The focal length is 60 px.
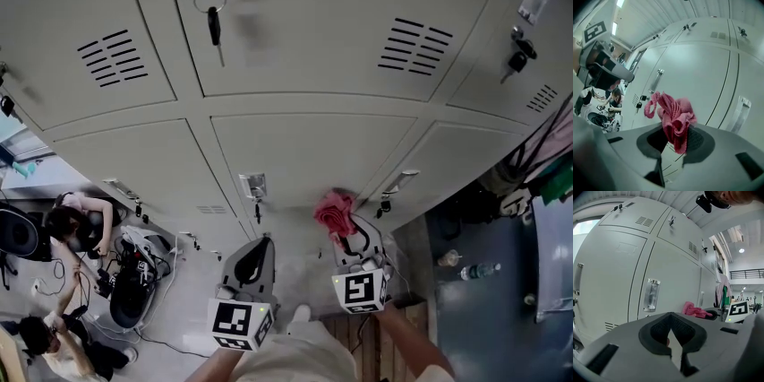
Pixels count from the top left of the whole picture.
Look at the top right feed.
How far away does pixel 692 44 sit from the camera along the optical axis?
17.0cm

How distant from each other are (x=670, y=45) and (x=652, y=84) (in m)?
0.228

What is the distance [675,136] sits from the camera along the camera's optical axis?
86 mm

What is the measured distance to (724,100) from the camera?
94 millimetres

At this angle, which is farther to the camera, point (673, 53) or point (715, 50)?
point (673, 53)

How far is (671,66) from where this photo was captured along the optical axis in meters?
0.204

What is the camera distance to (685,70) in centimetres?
16.6

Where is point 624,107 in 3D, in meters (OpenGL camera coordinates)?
(-0.369, -0.100, -0.416)

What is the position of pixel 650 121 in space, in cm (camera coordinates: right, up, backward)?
(-7.4, -10.5, -21.4)

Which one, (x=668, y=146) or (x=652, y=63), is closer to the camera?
(x=668, y=146)

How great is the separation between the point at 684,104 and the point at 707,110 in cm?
6.0

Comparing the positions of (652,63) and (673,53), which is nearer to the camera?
(673,53)

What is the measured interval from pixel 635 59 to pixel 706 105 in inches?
151.47

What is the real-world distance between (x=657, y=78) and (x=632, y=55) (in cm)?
380.6

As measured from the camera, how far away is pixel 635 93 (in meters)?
0.323

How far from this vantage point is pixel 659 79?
22.4 cm

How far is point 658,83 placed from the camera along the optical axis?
224 mm
